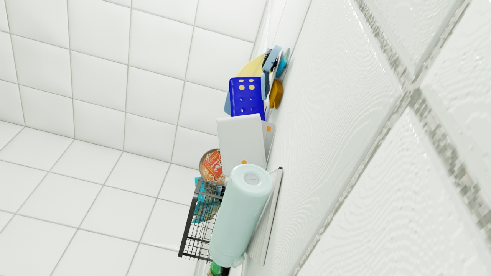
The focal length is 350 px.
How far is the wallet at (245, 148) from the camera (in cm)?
69.0
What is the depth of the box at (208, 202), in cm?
127.2
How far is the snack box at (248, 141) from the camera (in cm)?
95.8
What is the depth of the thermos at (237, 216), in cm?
57.4
